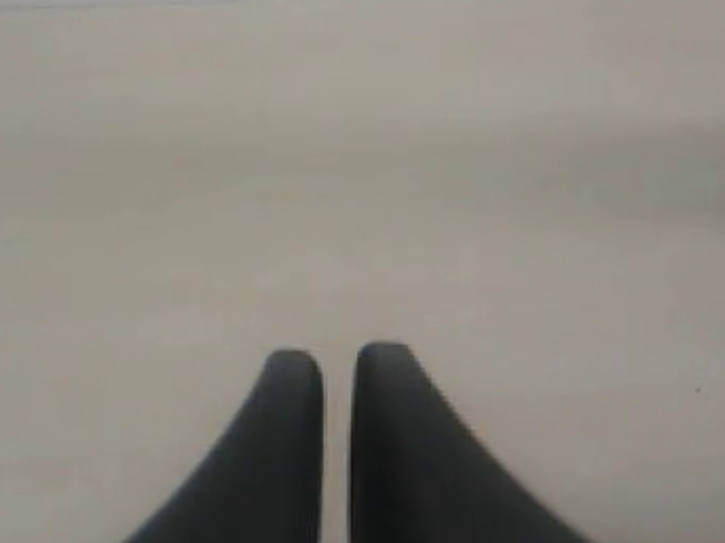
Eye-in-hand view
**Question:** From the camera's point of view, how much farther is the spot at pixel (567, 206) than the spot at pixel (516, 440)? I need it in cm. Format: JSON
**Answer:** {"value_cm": 10.9}

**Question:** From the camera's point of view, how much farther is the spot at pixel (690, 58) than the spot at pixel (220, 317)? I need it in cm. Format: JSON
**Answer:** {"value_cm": 16.7}

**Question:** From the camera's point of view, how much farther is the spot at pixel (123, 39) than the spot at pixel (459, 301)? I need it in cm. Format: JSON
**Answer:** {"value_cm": 20.8}

